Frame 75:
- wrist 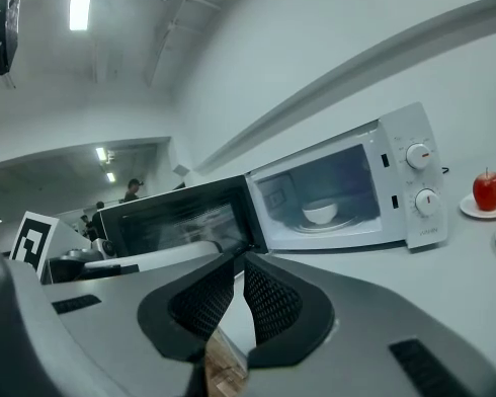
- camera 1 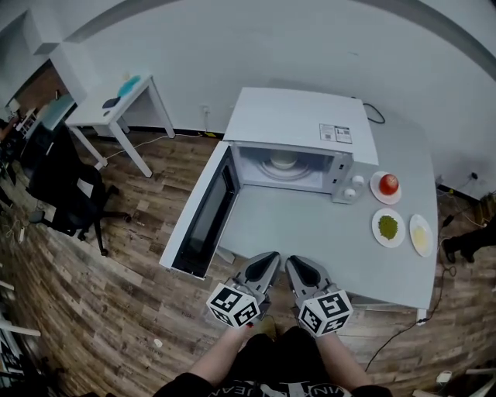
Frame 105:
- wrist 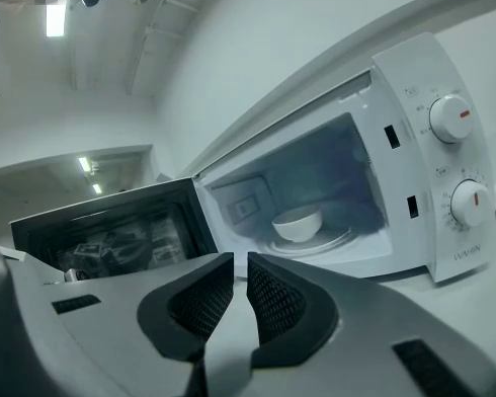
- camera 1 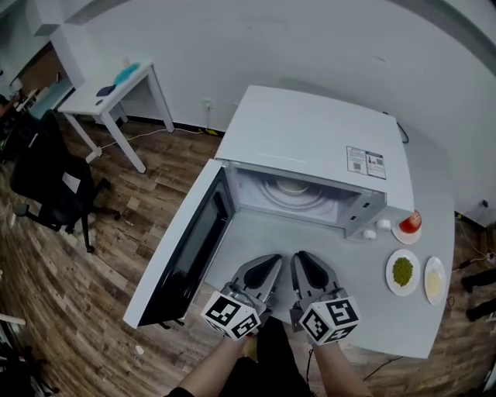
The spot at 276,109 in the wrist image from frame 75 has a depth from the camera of 4 ft.
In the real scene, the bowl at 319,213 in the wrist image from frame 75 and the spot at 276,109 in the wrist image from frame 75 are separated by 3 ft, point to point.
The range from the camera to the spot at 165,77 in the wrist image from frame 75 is 6 ft.
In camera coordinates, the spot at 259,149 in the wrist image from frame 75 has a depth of 5 ft.
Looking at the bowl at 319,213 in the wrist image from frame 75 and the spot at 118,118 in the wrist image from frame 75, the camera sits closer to the bowl at 319,213 in the wrist image from frame 75.
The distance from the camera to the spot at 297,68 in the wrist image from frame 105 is 2 ft.
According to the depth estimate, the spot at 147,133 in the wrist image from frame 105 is 6 ft from the camera.
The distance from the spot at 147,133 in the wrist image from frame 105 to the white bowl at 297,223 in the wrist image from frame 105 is 8 ft.
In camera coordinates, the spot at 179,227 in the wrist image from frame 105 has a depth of 1 ft.
